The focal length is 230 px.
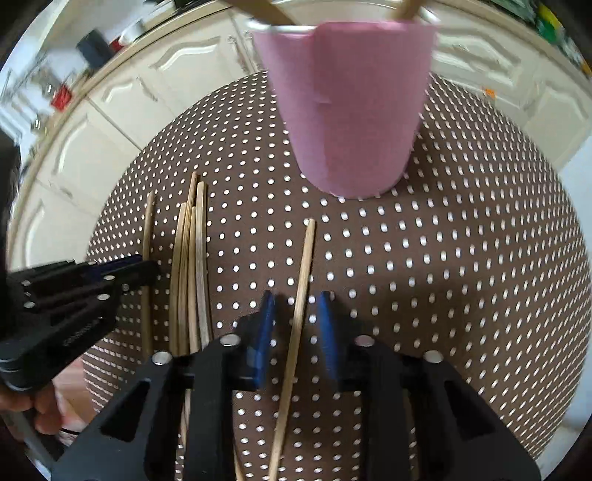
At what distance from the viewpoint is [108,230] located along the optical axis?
7.31 inches

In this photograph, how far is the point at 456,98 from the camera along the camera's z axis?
14.7cm

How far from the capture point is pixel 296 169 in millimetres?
152

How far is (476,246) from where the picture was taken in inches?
4.31

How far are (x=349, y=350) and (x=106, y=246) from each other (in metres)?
0.245

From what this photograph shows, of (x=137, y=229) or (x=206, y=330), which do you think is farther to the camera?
(x=137, y=229)

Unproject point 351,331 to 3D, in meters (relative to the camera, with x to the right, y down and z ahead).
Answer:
(0.023, 0.037, 0.086)

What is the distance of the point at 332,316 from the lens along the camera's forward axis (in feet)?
0.321

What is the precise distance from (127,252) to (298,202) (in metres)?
0.161

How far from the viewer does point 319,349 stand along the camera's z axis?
113 millimetres

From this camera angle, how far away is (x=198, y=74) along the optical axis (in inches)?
20.34

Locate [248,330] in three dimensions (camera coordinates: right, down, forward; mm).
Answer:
(-18, 35, 83)

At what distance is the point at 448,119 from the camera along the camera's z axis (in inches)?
5.56

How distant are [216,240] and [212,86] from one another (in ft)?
2.242

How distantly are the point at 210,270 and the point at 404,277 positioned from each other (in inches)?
4.70

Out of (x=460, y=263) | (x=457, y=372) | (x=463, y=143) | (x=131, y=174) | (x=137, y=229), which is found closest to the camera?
(x=457, y=372)

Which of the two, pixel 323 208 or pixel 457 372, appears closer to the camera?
pixel 457 372

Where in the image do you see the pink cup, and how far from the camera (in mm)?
(352, 110), 75 mm
